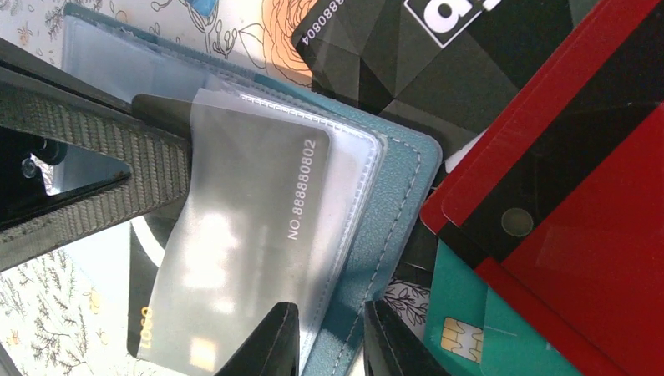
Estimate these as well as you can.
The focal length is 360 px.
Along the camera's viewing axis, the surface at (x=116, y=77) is 13 centimetres out.
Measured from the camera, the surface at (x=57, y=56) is 18 centimetres away.
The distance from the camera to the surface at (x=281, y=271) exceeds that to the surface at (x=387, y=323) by 2 centimetres.
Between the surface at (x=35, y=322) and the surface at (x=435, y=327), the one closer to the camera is the surface at (x=435, y=327).
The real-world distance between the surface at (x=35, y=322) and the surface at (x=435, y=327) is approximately 26 centimetres.
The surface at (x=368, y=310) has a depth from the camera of 9 centimetres.
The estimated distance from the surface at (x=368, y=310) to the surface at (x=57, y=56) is 19 centimetres.
